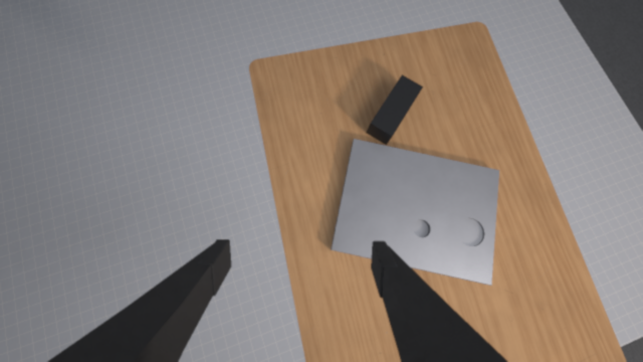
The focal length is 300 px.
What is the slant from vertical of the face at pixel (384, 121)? around 90 deg
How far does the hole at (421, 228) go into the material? around 0.006 m
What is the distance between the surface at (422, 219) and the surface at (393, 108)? around 0.138 m
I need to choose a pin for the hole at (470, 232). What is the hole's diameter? around 0.033 m
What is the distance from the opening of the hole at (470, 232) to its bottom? around 0.003 m
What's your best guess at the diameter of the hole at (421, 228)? around 0.021 m
